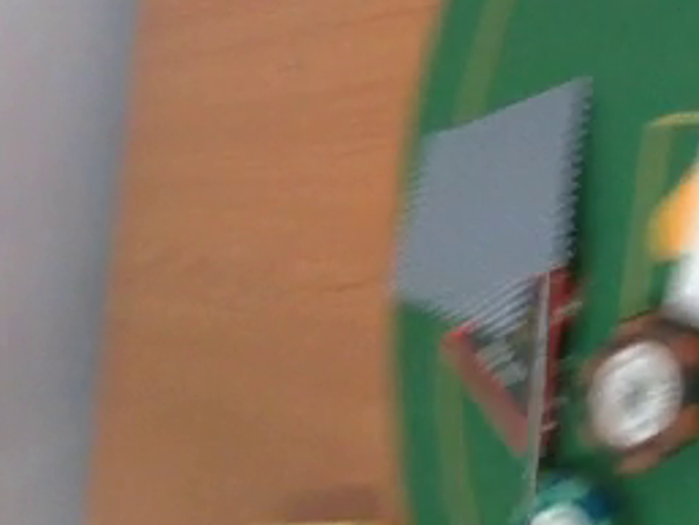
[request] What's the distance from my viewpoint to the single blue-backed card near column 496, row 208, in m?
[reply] 0.348
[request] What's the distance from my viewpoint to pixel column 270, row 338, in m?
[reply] 0.503
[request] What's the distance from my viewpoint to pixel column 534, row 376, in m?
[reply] 0.316
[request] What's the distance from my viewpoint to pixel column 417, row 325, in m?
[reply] 0.393
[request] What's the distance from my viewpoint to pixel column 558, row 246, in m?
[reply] 0.316
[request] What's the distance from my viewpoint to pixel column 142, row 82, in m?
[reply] 0.690
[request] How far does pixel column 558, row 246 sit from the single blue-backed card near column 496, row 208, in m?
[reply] 0.038
